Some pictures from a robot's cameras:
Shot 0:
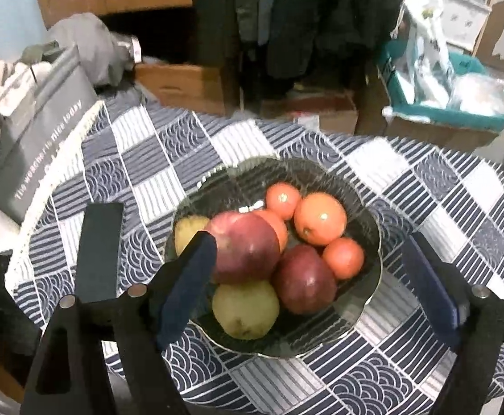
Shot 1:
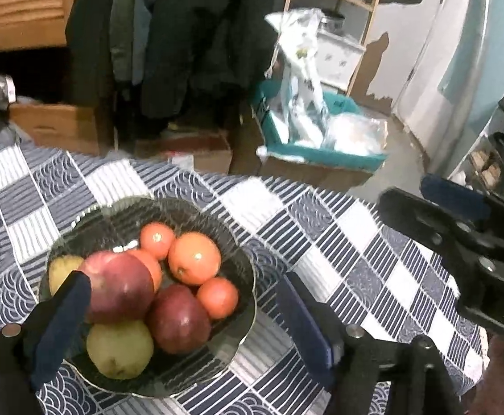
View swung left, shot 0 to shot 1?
no
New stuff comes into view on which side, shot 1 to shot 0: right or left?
left
